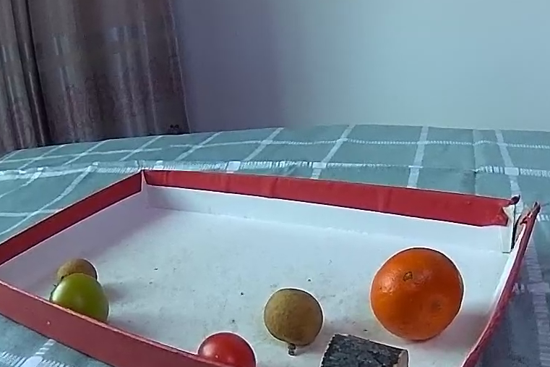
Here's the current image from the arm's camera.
**From the camera's view, does putting your hand on the right side of the green fruit @ (x=79, y=295) and pushing move the green fruit @ (x=79, y=295) toward the brown longan-like fruit @ (x=292, y=315)?**
No

**To correct an aim that landed on the brown longan-like fruit @ (x=292, y=315) when the green fruit @ (x=79, y=295) was the target, which way in the image should it move, right or left?**
Left

